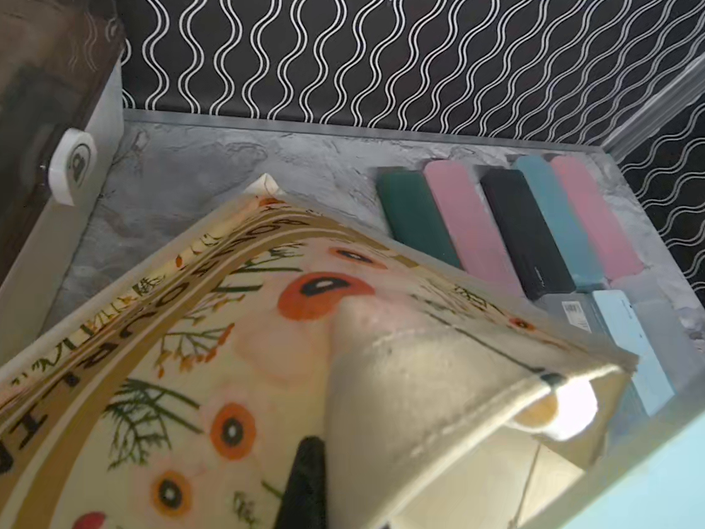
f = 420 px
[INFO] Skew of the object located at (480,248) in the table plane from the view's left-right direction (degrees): 71
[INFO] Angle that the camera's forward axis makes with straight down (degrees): 35
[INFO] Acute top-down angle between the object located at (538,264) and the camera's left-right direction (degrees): 75
